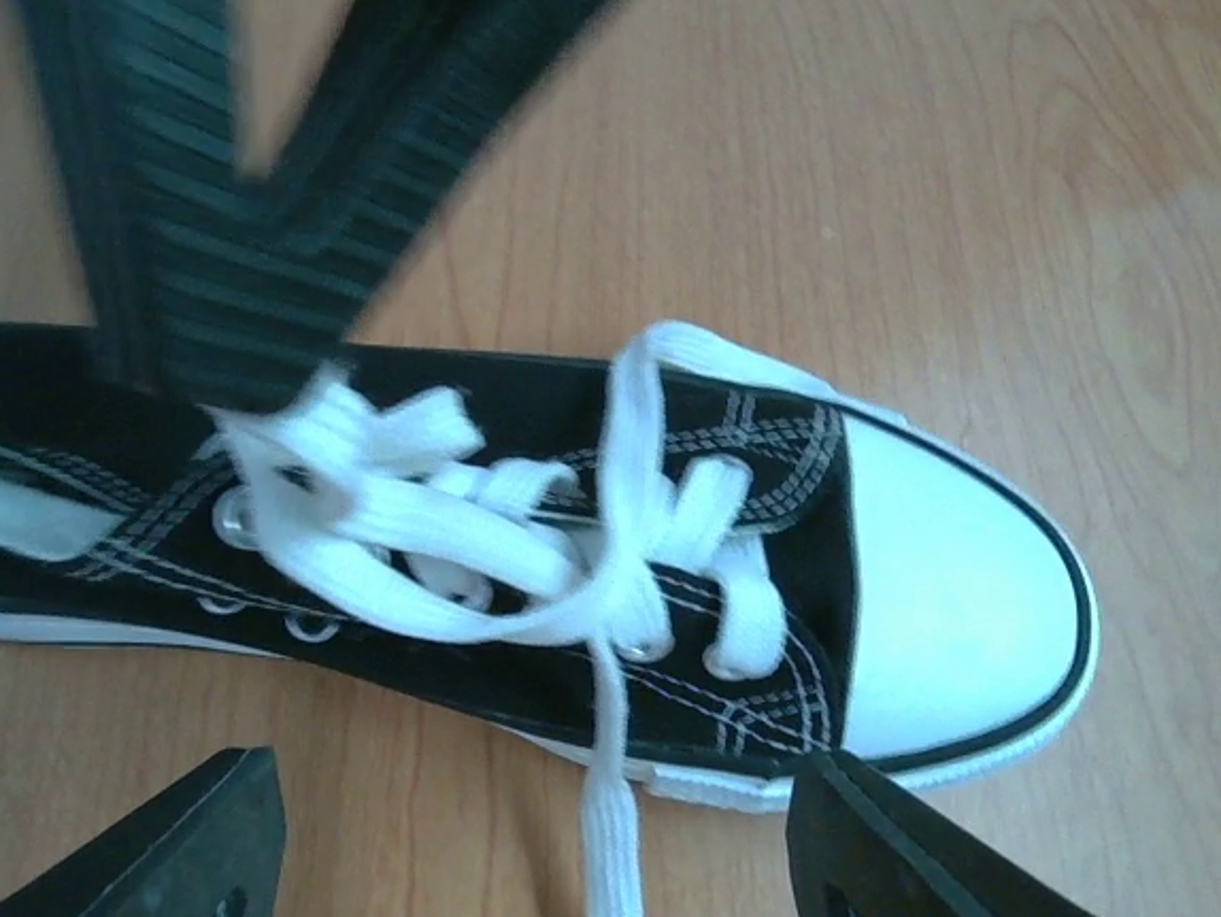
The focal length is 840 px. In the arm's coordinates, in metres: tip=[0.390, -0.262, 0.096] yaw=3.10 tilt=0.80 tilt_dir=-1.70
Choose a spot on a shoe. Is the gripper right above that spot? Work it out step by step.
Shoe: at (683, 564)
Spot straight below the gripper: (503, 810)
Gap right in the image ≈ 0.027 m
Gap up in the image ≈ 0.039 m
Image right, in the arm's axes = (cos(yaw), sin(yaw)) = (cos(3.10), sin(3.10)) = (-0.999, 0.042)
Image up, in the arm's axes = (-sin(yaw), cos(yaw)) = (-0.042, -0.999)
Move = gap right × image right + gap up × image up = 0.027 × (-0.999, 0.042) + 0.039 × (-0.042, -0.999) = (-0.029, -0.038) m
New position = tip + move = (0.390, -0.262) + (-0.029, -0.038) = (0.361, -0.300) m
Distance to move = √((-0.029)² + (-0.038)²) = 0.048 m
Lined up (within 0.02 m)? 0.048 ≥ 0.02, so no
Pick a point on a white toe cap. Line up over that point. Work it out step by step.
White toe cap: at (968, 601)
Spot straight below the gripper: (503, 810)
Gap right in the image ≈ 0.082 m
Gap up in the image ≈ 0.035 m
Image right, in the arm's axes = (cos(yaw), sin(yaw)) = (cos(3.10), sin(3.10)) = (-0.999, 0.042)
Image up, in the arm's axes = (-sin(yaw), cos(yaw)) = (-0.042, -0.999)
Move = gap right × image right + gap up × image up = 0.082 × (-0.999, 0.042) + 0.035 × (-0.042, -0.999) = (-0.083, -0.032) m
New position = tip + move = (0.390, -0.262) + (-0.083, -0.032) = (0.307, -0.294) m
Distance to move = √((-0.083)² + (-0.032)²) = 0.089 m
Lined up already (within 0.02 m)? 0.089 ≥ 0.02, so no
